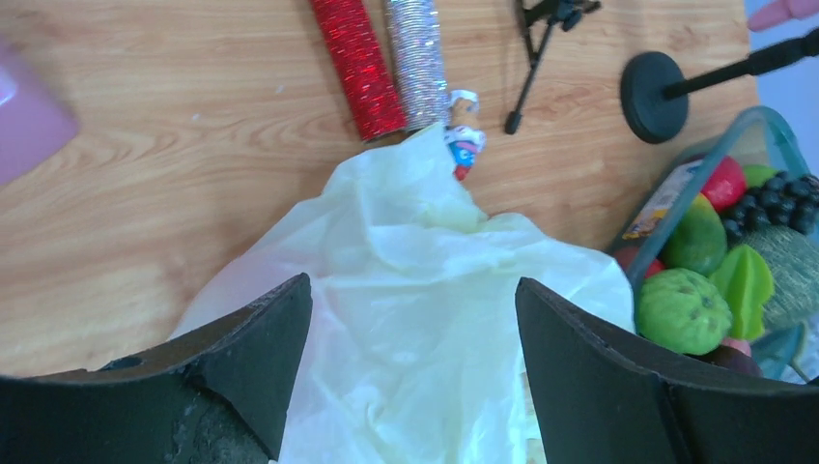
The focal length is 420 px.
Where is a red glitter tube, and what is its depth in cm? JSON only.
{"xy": [342, 18], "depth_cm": 31.1}
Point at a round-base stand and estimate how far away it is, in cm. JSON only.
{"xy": [655, 115], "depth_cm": 48.5}
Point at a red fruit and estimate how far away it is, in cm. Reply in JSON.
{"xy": [726, 186], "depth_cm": 45.6}
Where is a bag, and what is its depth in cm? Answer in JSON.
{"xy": [410, 395], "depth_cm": 23.8}
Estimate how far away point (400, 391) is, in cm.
24.2
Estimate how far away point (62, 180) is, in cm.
26.5
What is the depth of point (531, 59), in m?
0.393
